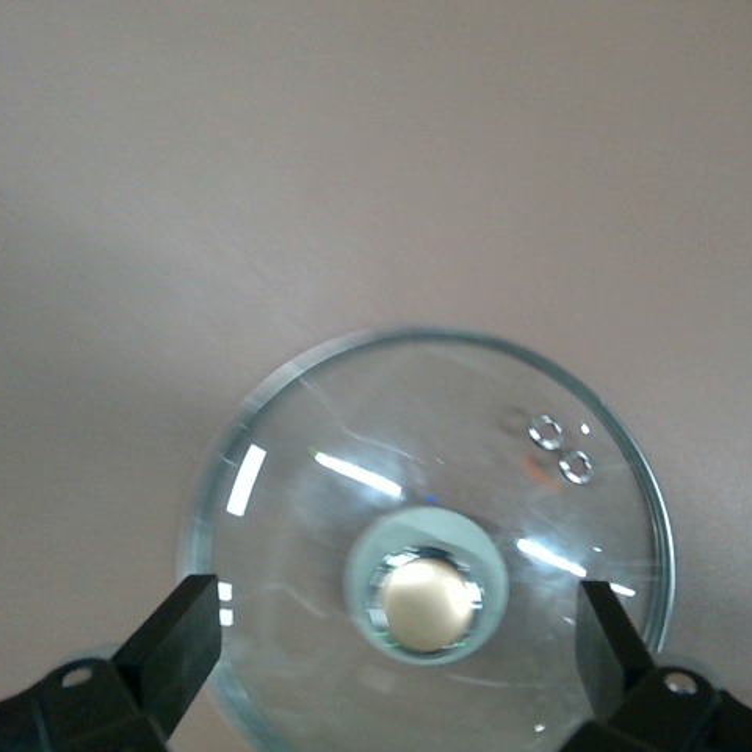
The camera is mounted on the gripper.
What distance lies between the lid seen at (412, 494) and the tips of the gripper?
1: 14.2 cm
2: 23.0 cm
-> 1
